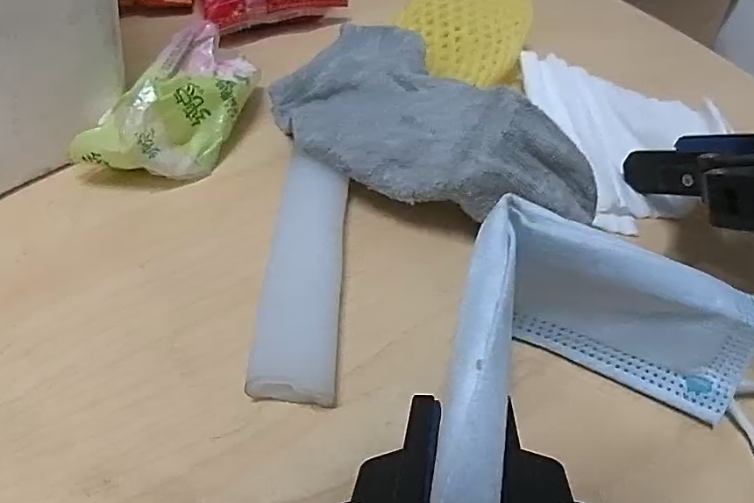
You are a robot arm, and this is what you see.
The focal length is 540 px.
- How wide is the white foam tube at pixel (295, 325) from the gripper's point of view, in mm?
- ~23 mm
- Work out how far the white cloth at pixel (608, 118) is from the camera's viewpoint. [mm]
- ~257 mm
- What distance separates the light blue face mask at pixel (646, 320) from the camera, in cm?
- ~13.8 cm
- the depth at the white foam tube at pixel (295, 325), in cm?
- ~14.1 cm
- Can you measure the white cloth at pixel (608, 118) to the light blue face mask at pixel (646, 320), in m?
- ~0.151 m
